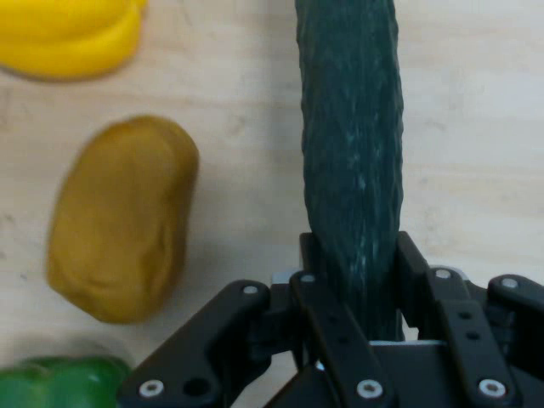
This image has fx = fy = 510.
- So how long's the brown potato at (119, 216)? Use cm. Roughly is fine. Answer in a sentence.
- Measured end to end, the brown potato at (119, 216) is approximately 9 cm.
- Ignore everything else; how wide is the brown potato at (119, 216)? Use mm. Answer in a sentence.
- The true width of the brown potato at (119, 216) is 57 mm.
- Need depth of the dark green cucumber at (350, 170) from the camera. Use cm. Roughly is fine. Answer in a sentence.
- The z-distance from the camera to the dark green cucumber at (350, 170) is 17 cm.
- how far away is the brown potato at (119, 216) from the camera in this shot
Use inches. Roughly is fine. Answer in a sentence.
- The brown potato at (119, 216) appears at a camera distance of 9 in.
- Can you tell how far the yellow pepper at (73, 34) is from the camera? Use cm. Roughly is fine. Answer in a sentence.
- The yellow pepper at (73, 34) is at a depth of 24 cm.
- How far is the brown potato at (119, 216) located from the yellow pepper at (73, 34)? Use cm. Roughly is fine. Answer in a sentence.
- Taking depth into account, the brown potato at (119, 216) and the yellow pepper at (73, 34) are 9 cm apart.
